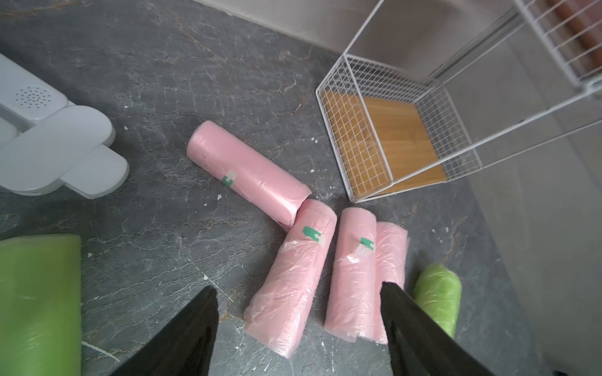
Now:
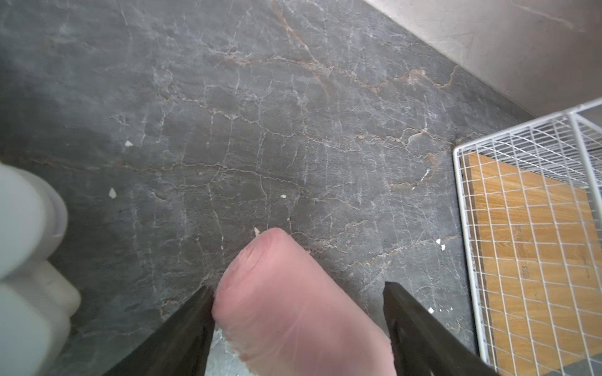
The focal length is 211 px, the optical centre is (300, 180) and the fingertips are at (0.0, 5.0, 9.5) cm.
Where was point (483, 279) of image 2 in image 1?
[342, 151]
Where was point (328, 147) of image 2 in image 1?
[234, 98]
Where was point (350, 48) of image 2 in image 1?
[236, 46]
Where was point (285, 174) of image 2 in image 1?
[211, 113]
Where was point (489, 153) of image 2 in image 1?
[336, 89]
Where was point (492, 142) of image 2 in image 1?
[328, 80]
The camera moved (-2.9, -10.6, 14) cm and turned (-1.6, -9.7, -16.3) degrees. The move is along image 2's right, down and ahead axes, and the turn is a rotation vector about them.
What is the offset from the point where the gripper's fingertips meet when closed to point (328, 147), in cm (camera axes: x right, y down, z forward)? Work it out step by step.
In image 1: (234, 98)
Lens distortion: small, but non-square pixels can throw off triangulation
Depth ≈ 15.7 cm
Right of the camera ≈ 2.1 cm
Down from the camera ≈ -2.3 cm
Offset = (right, down, depth) - fingertips = (2.1, -2.3, 15.7) - (0.0, 5.0, 9.5) = (2.1, -7.3, 6.2) cm
Between the fingers? no
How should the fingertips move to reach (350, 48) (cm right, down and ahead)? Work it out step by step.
In image 1: (236, 46)
Lens distortion: small, but non-square pixels can throw off triangulation
Depth ≈ 18.9 cm
Right of the camera ≈ 4.5 cm
Down from the camera ≈ -11.0 cm
Offset = (right, down, depth) - fingertips = (4.5, -11.0, 18.9) - (0.0, 5.0, 9.5) = (4.5, -16.0, 9.4) cm
Between the fingers? no
